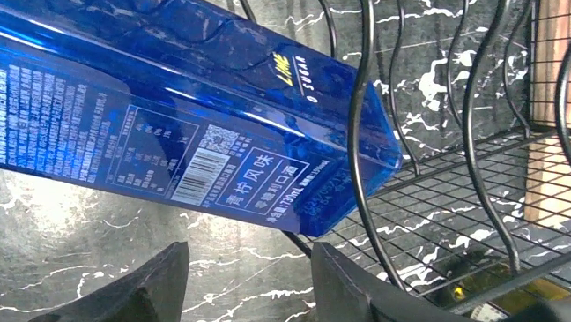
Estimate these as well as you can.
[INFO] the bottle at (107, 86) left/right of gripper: left
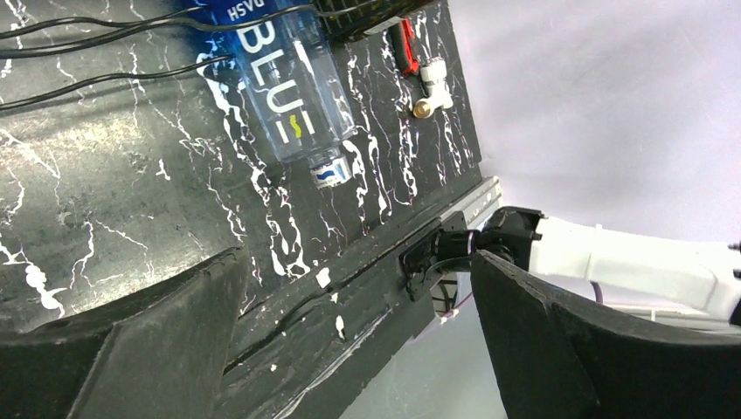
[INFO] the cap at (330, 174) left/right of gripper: left
